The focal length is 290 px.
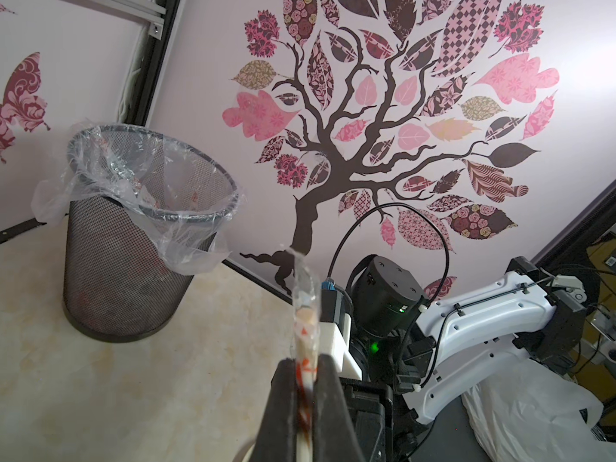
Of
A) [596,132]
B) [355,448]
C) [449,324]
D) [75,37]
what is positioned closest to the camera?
[355,448]

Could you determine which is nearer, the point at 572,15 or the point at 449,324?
the point at 449,324

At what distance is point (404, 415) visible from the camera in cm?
48.0

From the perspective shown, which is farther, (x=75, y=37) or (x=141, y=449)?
(x=75, y=37)

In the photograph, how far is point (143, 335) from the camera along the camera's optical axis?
495 millimetres

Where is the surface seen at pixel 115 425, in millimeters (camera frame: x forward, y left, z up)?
(401, 264, -247)

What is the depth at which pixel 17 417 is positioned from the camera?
0.35m

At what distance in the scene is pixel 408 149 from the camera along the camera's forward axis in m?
0.67

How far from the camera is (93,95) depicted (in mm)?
586

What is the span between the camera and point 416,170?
0.68m

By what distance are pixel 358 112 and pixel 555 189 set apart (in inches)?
18.43

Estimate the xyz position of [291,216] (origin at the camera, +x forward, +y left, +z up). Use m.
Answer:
(0.773, 0.044, 0.039)

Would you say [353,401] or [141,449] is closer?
[353,401]

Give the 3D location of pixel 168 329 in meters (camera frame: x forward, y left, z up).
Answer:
(0.542, 0.261, -0.170)

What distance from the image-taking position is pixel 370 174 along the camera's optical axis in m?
0.70

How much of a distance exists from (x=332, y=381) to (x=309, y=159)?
0.66m

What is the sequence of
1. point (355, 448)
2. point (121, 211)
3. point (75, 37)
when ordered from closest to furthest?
1. point (355, 448)
2. point (121, 211)
3. point (75, 37)

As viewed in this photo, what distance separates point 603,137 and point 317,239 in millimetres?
648

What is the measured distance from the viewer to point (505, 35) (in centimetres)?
56.0

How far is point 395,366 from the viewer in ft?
1.07

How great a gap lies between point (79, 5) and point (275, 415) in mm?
673

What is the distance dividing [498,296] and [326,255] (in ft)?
1.50

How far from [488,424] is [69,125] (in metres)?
1.15
